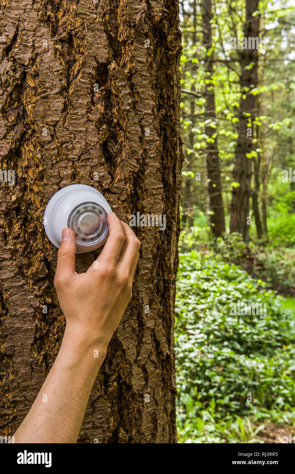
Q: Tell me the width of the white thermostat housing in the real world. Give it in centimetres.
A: Probably around 9.3 centimetres.
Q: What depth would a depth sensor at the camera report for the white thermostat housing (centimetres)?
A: I'd say 57.9 centimetres.
